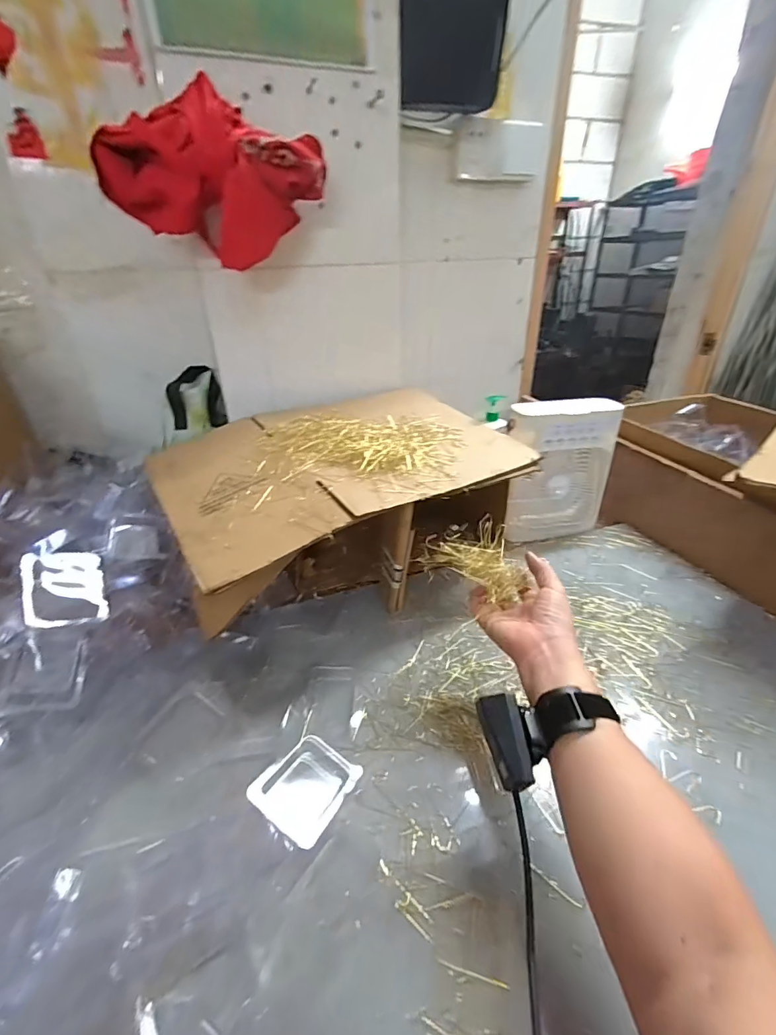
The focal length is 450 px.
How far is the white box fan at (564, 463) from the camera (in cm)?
83.8
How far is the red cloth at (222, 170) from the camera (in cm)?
57.8
